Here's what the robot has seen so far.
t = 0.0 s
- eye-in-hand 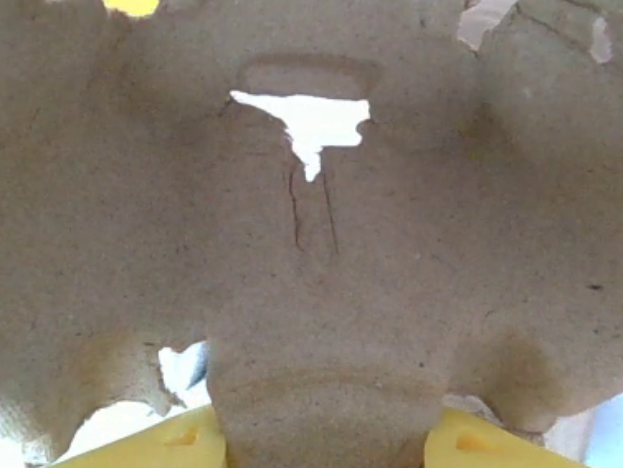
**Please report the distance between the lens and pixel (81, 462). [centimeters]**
7.6 centimeters

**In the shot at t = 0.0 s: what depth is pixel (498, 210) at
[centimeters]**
9.2 centimeters

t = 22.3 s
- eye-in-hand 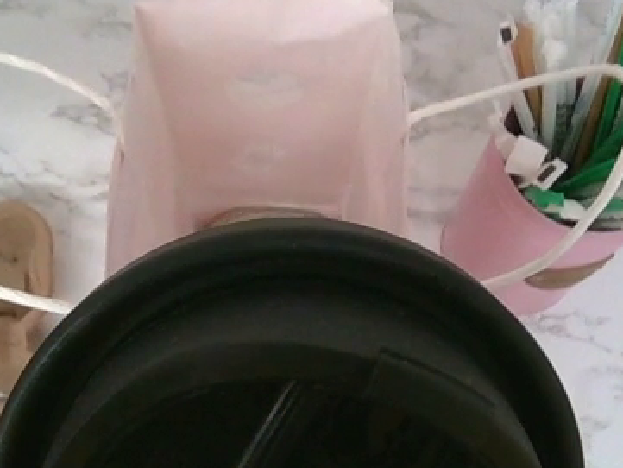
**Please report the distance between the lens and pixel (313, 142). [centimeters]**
40.5 centimeters

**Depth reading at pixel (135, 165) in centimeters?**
29.6 centimeters

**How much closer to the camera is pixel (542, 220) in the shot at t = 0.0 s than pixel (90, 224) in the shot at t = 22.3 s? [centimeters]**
45.5 centimeters

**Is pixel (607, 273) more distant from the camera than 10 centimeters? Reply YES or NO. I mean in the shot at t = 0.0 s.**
NO

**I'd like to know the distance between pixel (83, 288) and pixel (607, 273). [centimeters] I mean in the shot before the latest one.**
6.4 centimeters

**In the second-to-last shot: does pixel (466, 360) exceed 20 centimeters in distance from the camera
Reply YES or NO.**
NO

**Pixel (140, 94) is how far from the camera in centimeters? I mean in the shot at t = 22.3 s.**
30.2 centimeters

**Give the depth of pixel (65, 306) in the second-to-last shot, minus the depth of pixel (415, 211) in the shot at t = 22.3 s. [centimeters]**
-47.4 centimeters

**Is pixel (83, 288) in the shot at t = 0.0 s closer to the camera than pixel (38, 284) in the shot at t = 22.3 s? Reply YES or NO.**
YES

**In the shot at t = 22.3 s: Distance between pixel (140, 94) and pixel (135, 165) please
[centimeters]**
3.2 centimeters

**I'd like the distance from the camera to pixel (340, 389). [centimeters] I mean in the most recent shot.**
7.6 centimeters

